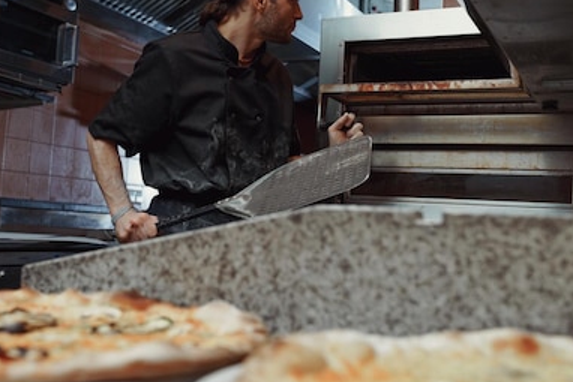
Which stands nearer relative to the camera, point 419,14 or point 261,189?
point 261,189

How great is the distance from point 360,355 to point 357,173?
1.41 meters

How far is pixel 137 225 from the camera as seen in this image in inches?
83.4

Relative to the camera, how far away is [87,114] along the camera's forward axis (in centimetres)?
440

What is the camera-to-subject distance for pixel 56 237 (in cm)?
337

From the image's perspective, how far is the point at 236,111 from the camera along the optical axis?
2.48m

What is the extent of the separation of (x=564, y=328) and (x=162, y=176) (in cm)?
176

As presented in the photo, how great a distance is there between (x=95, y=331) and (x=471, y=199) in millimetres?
2361

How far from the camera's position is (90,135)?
2.37 meters

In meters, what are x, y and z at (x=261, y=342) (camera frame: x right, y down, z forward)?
(-0.02, 0.15, 0.74)

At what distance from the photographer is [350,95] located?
117 inches

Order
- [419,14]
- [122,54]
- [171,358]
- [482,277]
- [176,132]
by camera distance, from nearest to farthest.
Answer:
[171,358] < [482,277] < [176,132] < [419,14] < [122,54]

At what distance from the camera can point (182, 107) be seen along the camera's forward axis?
7.91 ft

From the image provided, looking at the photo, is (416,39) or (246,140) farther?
(416,39)

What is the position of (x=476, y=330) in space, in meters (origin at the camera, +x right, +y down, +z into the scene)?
(0.19, 0.14, 0.78)

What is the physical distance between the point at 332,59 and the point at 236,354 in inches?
103

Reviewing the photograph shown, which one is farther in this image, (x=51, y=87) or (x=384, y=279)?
(x=51, y=87)

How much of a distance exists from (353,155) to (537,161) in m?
1.16

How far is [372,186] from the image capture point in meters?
3.13

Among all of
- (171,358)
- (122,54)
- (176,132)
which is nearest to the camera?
(171,358)

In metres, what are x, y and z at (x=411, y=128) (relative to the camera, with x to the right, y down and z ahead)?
(0.50, -0.25, 3.06)

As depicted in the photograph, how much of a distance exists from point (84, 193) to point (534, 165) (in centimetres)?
261

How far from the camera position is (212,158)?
2.39 meters
